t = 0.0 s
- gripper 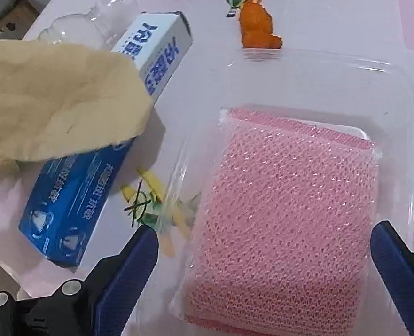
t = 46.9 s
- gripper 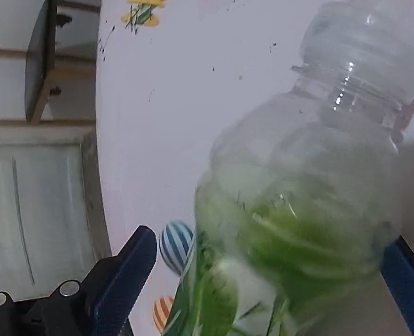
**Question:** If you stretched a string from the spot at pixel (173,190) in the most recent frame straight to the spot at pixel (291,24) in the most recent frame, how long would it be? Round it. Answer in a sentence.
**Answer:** The distance of the spot at pixel (173,190) in the most recent frame from the spot at pixel (291,24) in the most recent frame is about 0.12 metres.

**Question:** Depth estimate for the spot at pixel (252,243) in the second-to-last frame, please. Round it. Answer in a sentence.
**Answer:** The distance from the camera to the spot at pixel (252,243) in the second-to-last frame is 0.12 metres.

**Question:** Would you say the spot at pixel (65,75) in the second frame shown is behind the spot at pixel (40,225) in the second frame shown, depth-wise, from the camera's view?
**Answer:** No.

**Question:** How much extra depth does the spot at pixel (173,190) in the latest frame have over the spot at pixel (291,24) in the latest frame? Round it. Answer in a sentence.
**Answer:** Seen from the camera, the spot at pixel (173,190) in the latest frame lies further off than the spot at pixel (291,24) in the latest frame by about 0.07 metres.

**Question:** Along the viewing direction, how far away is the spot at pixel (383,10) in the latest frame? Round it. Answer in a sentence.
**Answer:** The depth of the spot at pixel (383,10) in the latest frame is 0.09 metres.

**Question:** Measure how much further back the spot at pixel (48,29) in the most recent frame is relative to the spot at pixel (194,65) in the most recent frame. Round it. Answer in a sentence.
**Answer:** The range offset of the spot at pixel (48,29) in the most recent frame beyond the spot at pixel (194,65) in the most recent frame is 0.69 metres.

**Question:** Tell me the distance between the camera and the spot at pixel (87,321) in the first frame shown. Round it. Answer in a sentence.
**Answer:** The z-distance from the camera to the spot at pixel (87,321) in the first frame shown is 0.07 metres.

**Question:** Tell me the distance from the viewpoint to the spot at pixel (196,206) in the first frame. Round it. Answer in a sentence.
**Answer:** Along the camera's viewing axis, the spot at pixel (196,206) in the first frame is 0.18 metres out.

